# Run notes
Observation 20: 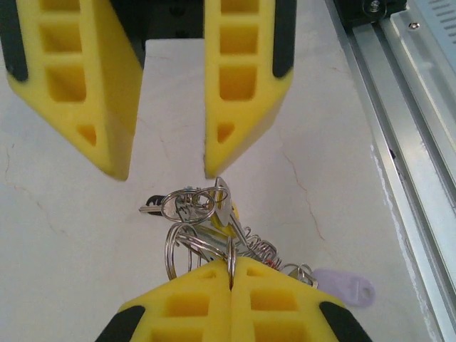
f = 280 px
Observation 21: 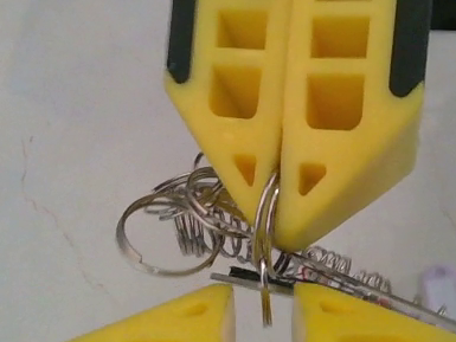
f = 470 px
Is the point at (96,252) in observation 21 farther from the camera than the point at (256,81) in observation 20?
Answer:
yes
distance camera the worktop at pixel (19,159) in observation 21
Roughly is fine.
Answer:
about 490 mm
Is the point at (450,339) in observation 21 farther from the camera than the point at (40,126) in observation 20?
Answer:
no
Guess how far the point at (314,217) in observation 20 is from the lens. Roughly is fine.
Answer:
about 250 mm
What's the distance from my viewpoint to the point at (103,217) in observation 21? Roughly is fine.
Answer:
about 411 mm
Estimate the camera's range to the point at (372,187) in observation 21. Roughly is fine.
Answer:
about 92 mm
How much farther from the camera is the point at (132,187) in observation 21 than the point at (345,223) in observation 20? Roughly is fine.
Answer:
167 mm
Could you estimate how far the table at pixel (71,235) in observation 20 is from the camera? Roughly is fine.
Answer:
about 316 mm
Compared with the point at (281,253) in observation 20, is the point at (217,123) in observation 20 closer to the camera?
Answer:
yes
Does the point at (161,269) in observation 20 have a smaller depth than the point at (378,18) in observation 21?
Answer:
no
